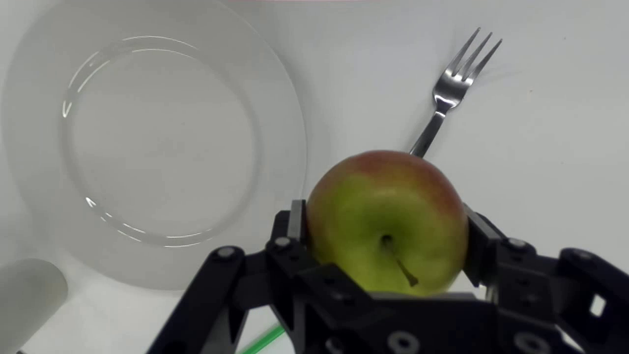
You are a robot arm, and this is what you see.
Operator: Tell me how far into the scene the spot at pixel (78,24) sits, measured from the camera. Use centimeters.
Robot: Maybe 26.4 cm.
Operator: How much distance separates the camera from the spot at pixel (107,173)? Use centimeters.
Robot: 30.0 cm, roughly.
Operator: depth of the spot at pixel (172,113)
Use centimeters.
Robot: That's 28.5 cm.
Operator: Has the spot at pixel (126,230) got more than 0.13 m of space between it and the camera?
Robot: Yes
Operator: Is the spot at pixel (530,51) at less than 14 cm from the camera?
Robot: No
